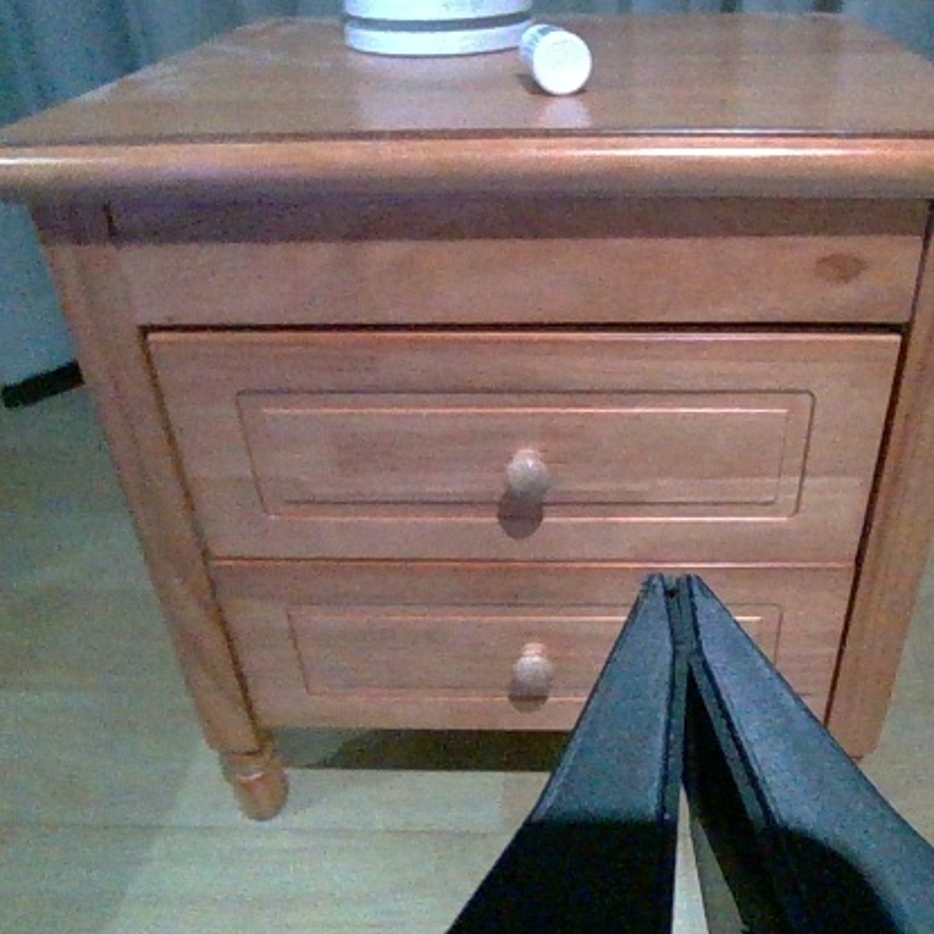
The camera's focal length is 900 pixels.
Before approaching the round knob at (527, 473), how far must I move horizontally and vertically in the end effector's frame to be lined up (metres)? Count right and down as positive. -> [-0.044, 0.196]
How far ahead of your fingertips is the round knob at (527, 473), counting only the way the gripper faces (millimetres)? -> 314
